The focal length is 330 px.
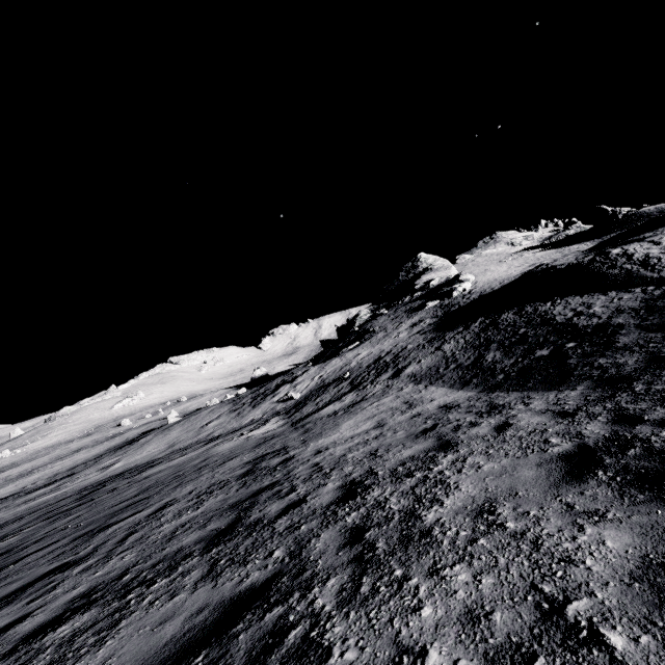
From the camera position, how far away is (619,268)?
17.0 metres

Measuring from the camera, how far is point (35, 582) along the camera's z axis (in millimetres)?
6074

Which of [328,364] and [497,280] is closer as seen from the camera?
[328,364]

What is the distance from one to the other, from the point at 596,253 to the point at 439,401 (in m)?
17.9

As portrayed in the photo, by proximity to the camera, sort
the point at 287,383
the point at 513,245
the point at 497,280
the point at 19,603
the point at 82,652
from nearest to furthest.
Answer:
the point at 82,652 → the point at 19,603 → the point at 287,383 → the point at 497,280 → the point at 513,245

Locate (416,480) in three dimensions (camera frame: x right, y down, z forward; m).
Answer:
(1.23, 2.17, 4.87)

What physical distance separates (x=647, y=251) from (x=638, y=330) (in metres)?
11.2

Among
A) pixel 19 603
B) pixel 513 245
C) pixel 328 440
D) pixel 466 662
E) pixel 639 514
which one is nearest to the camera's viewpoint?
pixel 466 662

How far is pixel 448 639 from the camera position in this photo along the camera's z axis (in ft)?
6.68

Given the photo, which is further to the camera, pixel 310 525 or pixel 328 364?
pixel 328 364

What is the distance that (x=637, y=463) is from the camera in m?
3.43

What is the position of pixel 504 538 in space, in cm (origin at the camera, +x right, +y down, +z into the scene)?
(148, 178, 287)

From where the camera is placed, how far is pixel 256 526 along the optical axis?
513 cm

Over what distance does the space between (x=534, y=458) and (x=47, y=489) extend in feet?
119

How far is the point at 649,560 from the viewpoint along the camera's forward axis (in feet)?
7.14

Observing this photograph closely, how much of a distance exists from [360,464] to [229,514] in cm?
263

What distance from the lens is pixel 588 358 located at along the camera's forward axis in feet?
30.3

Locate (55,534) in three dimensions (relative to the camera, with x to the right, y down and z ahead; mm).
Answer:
(-8165, 5959, 9805)

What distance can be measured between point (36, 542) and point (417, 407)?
12077 millimetres

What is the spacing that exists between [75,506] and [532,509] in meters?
17.3

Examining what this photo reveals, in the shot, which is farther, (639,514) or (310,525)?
(310,525)

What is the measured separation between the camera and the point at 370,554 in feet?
10.7

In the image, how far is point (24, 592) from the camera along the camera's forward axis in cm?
575
